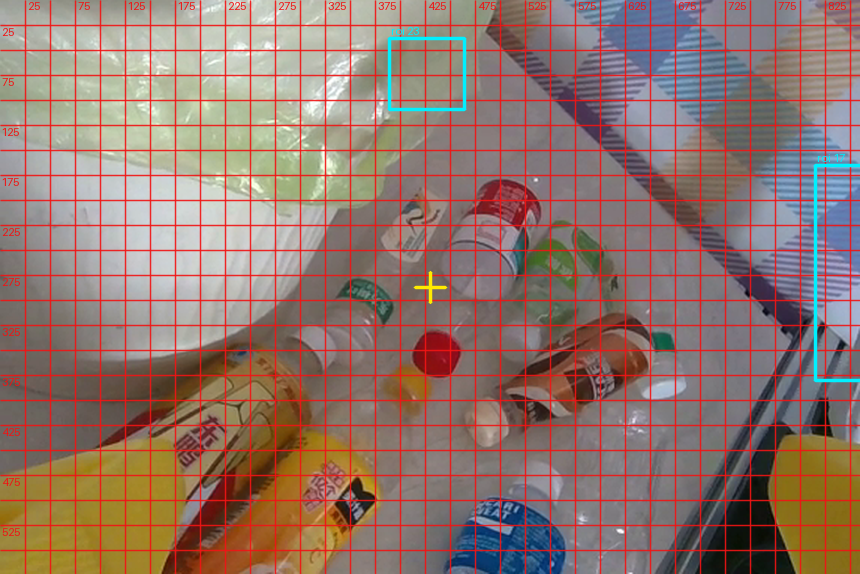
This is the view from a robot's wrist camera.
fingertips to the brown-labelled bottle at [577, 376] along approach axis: 28.2 cm
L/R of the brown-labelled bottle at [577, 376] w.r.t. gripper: right
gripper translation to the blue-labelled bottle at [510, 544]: right by 2.2 cm, down by 22.3 cm and forward by 15.4 cm
